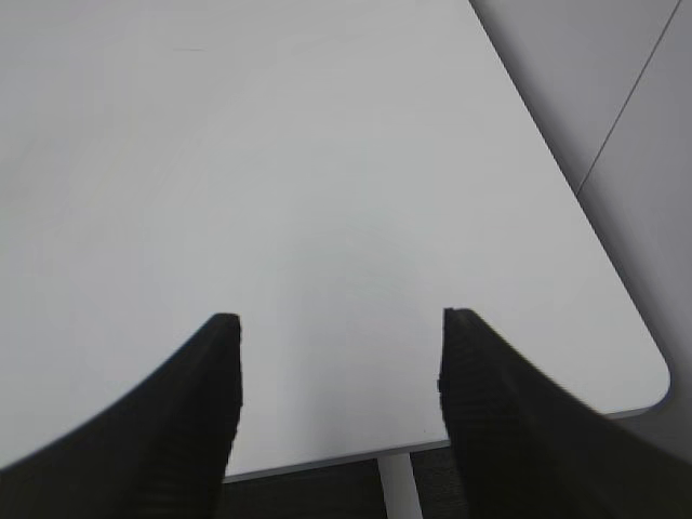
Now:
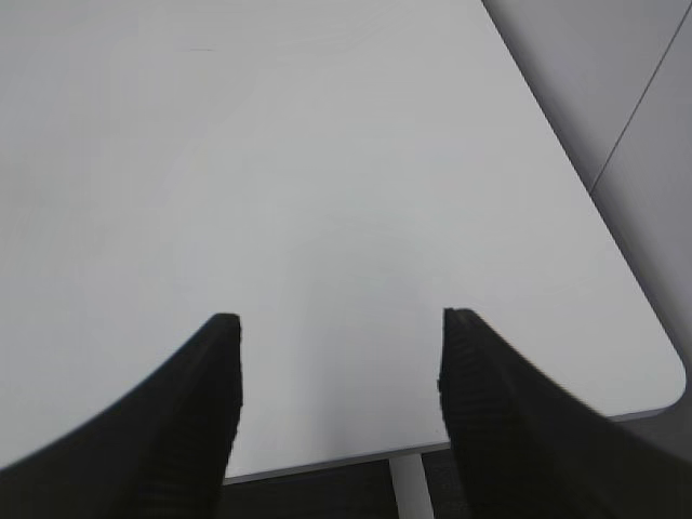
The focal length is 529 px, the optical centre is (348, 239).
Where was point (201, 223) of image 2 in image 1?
[193, 224]
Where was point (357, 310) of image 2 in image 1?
[349, 311]
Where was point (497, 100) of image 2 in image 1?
[486, 103]
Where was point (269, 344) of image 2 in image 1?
[262, 345]
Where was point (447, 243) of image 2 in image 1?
[437, 245]
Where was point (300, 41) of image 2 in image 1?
[290, 44]
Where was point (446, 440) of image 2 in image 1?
[435, 440]
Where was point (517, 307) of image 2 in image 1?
[506, 307]
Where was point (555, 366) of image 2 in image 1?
[543, 365]
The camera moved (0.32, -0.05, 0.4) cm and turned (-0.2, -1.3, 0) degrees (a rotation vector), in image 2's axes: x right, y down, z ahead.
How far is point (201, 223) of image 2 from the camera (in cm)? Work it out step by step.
In image 1: (193, 224)
Lens distortion: small
Without the rotation = (193, 224) rotated by (0.2, 1.3, 0) degrees = (206, 222)
Shift in x = 206 - 201 = 5 px, too small to triangulate
Depth by eye ~ 43.9 cm
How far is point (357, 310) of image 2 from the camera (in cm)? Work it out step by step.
In image 1: (349, 311)
Lens distortion: small
Without the rotation = (349, 311) rotated by (0.2, 1.3, 0) degrees = (361, 309)
Shift in x = 361 - 357 = 4 px, too small to triangulate
Depth by eye ~ 39.2 cm
